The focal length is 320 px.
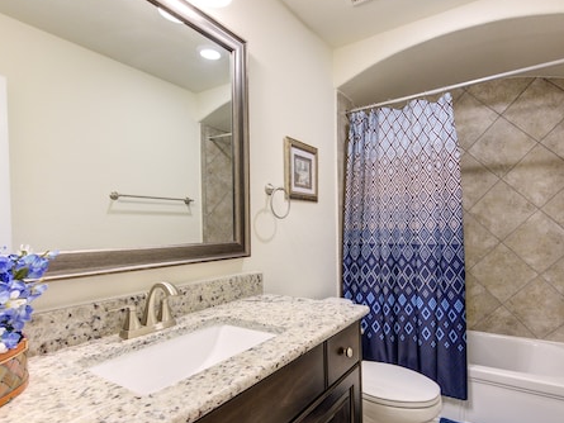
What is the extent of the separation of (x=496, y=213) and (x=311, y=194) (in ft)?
4.60

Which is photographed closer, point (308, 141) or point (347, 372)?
point (347, 372)

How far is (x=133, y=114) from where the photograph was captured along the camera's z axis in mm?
1101

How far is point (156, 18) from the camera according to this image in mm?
1184

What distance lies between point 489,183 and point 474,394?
1415 millimetres

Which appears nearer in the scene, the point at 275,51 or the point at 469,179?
the point at 275,51

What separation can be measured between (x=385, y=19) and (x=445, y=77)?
654mm

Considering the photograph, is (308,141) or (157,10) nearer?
(157,10)

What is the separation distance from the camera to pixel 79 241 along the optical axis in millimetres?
943

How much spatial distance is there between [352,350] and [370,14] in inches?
67.7

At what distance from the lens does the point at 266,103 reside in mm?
1563

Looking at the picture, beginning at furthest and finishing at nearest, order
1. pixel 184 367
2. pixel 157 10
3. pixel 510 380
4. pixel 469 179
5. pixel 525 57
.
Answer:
1. pixel 469 179
2. pixel 525 57
3. pixel 510 380
4. pixel 157 10
5. pixel 184 367

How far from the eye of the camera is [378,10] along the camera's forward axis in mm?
1704

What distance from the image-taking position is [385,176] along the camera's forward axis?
1.91 metres

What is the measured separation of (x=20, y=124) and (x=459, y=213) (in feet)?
5.97

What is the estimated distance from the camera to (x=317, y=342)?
2.71 ft

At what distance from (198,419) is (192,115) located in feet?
3.35

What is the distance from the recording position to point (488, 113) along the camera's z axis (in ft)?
7.04

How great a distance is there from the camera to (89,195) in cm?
98

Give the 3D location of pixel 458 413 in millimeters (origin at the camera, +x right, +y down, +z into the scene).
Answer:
(1027, 1175, 1633)

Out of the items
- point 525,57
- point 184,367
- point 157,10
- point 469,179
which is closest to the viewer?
point 184,367

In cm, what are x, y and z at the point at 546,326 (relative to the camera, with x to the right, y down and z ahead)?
(179, 78, 186)

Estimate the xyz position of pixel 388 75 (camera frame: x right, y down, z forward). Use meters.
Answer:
(0.73, -0.90, 2.08)
